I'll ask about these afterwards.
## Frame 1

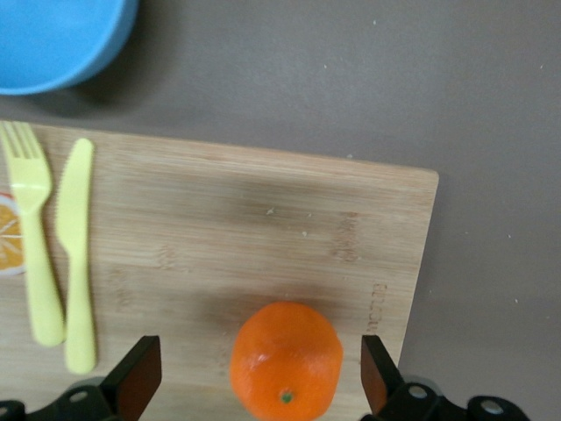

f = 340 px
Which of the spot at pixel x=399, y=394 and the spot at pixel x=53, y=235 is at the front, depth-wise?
The spot at pixel x=399, y=394.
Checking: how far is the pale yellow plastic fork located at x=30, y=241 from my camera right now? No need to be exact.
23 cm.
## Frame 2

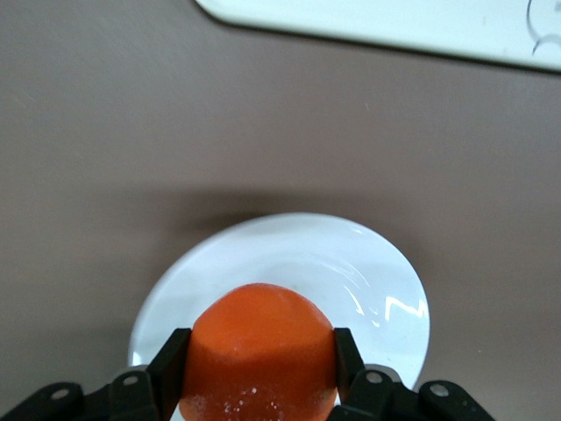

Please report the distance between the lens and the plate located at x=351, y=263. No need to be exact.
26 cm.
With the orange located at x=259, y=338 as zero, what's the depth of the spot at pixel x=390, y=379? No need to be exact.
-2 cm.
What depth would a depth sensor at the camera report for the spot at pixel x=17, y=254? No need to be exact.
22 cm.
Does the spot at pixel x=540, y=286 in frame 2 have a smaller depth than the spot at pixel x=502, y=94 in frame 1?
No.
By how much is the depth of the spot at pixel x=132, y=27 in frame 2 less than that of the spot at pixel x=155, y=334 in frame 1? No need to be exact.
5 cm.
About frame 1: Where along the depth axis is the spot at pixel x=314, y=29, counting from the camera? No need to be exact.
22 cm.
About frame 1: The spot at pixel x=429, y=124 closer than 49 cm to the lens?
Yes.
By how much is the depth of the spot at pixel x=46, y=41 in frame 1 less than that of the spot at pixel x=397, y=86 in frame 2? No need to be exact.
5 cm.
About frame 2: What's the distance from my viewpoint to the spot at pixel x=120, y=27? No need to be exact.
20 cm.
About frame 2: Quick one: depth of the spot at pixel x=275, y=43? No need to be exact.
23 cm.
